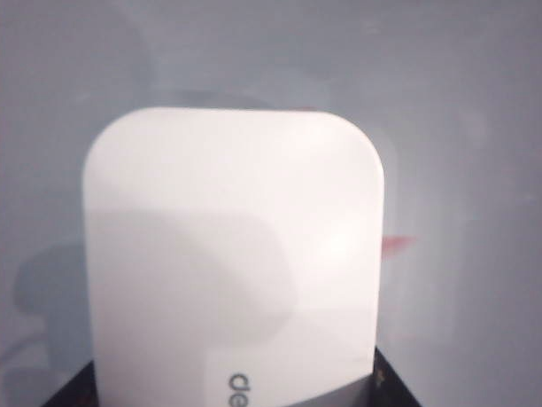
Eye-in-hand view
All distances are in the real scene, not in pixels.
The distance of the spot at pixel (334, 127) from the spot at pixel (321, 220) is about 0.8 inches.
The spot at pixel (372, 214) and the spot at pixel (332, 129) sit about 0.8 inches from each other.
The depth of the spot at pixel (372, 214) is 3.5 inches.
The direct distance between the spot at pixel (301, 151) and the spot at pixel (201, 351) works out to 1.9 inches.
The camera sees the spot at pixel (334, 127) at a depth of 3.4 inches.
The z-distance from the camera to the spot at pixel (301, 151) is 3.4 inches.
